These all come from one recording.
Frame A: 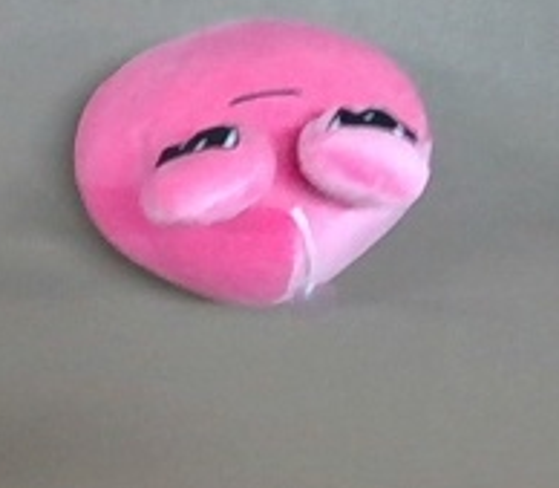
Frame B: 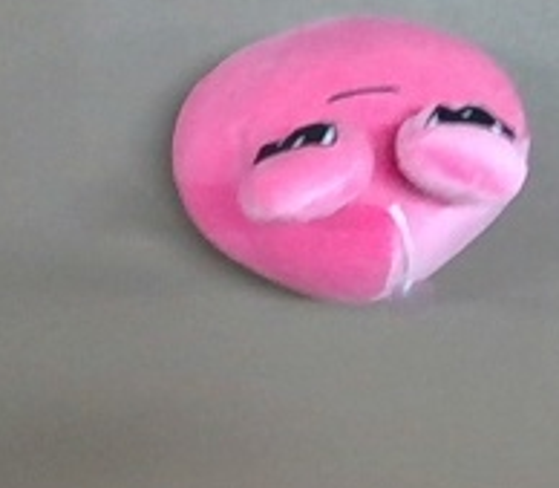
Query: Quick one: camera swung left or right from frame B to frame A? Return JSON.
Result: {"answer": "right"}
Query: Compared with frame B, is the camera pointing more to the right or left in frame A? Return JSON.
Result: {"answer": "right"}
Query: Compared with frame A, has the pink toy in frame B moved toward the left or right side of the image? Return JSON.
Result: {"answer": "right"}
